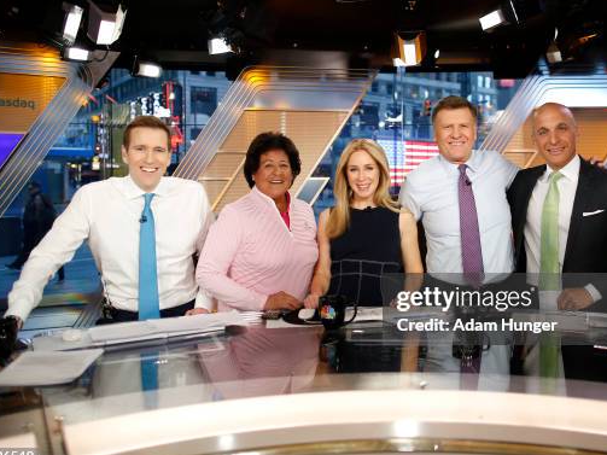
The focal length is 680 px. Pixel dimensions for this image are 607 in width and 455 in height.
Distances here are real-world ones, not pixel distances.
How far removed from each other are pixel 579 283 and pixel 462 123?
1.19 meters

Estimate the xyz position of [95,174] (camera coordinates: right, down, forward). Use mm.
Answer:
(-2051, -525, 6758)

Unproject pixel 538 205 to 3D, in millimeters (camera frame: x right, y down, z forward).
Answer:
(954, -88, 2738)

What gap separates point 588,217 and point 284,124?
4.50 meters

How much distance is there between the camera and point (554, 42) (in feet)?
20.2

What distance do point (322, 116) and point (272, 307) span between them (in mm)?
4665

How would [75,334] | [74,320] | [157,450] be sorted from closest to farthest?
[157,450]
[75,334]
[74,320]

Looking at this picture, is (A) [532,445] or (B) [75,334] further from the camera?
(B) [75,334]

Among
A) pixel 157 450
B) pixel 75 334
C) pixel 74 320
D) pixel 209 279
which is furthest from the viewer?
pixel 74 320

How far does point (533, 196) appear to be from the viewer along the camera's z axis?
277cm

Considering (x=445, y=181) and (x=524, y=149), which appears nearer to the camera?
(x=445, y=181)

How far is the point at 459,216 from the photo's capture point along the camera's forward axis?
2822 mm

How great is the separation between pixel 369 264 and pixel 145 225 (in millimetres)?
881

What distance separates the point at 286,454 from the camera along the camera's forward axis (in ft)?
4.25

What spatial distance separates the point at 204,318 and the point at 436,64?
5.47 meters

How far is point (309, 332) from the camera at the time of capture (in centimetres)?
194

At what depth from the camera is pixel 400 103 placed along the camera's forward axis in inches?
285

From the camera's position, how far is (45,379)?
4.58ft

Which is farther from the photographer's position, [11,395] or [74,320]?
[74,320]

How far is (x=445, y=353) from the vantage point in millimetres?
1638

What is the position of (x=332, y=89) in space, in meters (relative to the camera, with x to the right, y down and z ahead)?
(0.29, -1.38, 6.82)

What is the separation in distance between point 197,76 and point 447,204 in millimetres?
4709

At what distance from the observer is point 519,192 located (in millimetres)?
2796
